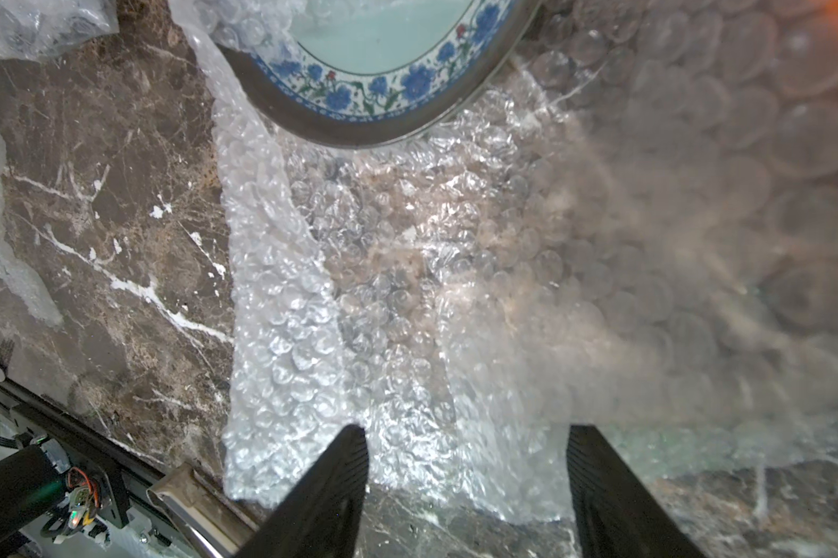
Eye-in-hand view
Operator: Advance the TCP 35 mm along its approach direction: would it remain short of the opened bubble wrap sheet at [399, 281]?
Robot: Yes.
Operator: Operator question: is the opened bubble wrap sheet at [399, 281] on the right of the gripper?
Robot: No.
